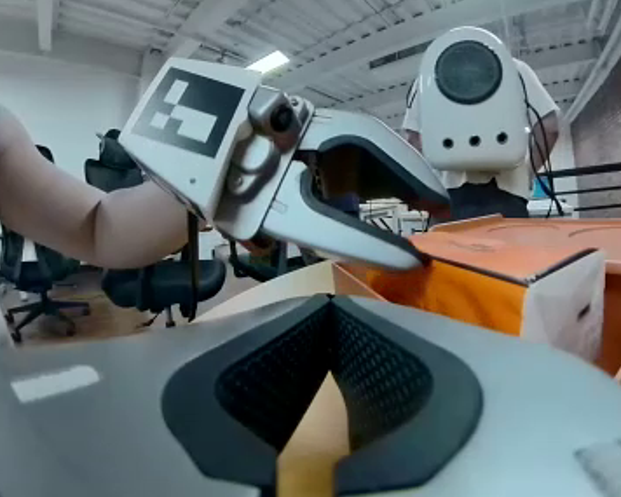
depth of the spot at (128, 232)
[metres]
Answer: Depth: 0.244 metres.
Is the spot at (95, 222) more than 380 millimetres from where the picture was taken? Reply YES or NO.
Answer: NO.
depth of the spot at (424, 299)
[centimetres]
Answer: 15.6 centimetres or so.
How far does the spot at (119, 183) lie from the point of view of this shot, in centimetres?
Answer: 112.3 centimetres.
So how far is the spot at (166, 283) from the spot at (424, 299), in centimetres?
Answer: Around 120.3 centimetres.
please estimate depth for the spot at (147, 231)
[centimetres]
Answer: Around 25.0 centimetres.
